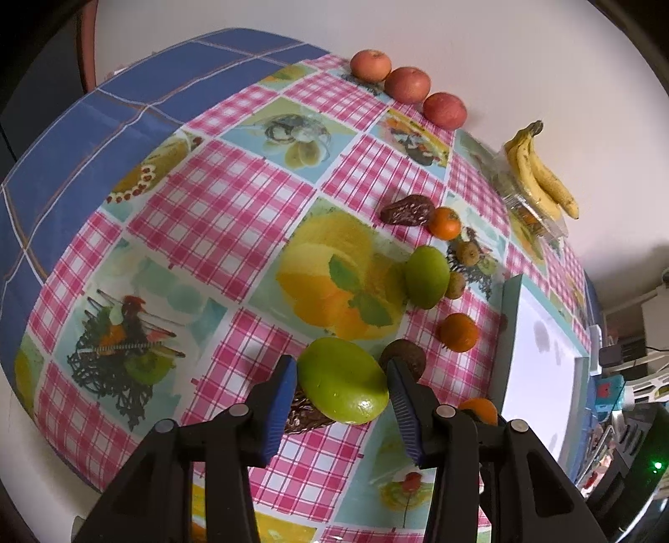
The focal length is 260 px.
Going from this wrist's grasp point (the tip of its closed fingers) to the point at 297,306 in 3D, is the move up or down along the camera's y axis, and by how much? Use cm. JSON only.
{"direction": "up", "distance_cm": 2.5}

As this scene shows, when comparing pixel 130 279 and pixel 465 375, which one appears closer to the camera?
pixel 130 279

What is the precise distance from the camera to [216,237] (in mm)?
176

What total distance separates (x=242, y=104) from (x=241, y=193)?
0.481 ft

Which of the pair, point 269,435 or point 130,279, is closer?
point 269,435

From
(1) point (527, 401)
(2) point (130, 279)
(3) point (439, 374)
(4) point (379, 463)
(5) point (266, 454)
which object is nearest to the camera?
(5) point (266, 454)

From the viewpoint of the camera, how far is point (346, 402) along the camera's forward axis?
4.25 inches

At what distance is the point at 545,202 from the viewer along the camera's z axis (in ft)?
0.998

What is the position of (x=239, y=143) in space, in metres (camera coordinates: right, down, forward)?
(-0.098, -0.149, 0.209)

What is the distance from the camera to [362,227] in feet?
0.738

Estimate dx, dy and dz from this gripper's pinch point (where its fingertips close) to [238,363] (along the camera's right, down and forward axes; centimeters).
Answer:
(-6.6, 1.2, 2.7)

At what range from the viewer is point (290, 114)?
24.4cm

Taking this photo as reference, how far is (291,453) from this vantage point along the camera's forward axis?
0.482 feet

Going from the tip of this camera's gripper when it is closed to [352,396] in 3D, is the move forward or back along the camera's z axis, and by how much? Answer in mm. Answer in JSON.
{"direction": "back", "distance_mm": 22}

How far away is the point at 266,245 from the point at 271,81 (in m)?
0.268

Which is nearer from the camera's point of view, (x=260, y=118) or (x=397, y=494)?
(x=397, y=494)

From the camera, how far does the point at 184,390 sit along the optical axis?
0.452ft

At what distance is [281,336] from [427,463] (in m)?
0.131

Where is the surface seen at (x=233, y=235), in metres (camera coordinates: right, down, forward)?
(-0.080, -0.045, 0.182)

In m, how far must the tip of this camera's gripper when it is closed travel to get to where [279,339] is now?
0.058

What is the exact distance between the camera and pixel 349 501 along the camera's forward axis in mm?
145

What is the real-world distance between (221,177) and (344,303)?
6.02 inches

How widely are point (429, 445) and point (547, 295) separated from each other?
40.1cm

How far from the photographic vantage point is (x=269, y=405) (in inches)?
3.07

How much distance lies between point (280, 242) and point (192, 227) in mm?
73

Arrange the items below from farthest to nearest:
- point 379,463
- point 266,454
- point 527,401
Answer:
point 527,401
point 379,463
point 266,454

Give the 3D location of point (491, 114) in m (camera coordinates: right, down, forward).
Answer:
(0.302, -0.356, 0.349)
